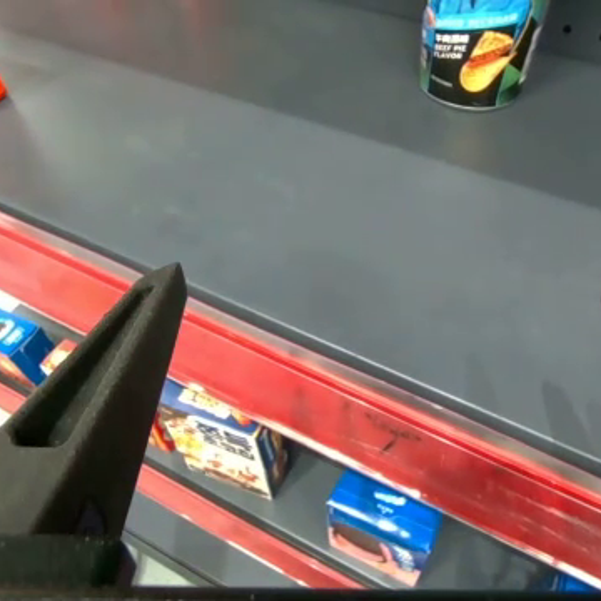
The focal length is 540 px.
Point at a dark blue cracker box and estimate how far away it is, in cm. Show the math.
Position in the image: (383, 525)
Edges: (330, 501), (431, 552)
Size in the image = sqrt((431 - 330)^2 + (552 - 501)^2) = 113 px
Physical size: about 8.7 cm
Distance = focal length * physical size / size in the image = 540 * 8.7 / 113 = 41.6 cm
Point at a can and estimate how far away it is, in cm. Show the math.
Position in the image: (479, 32)
Edges: (421, 55), (531, 55)
Size in the image = 531 - 421 = 110 px
Physical size: about 7.0 cm
Distance = focal length * physical size / size in the image = 540 * 7.0 / 110 = 34.4 cm
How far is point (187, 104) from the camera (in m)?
0.36
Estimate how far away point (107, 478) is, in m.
0.08
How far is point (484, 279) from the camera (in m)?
0.27
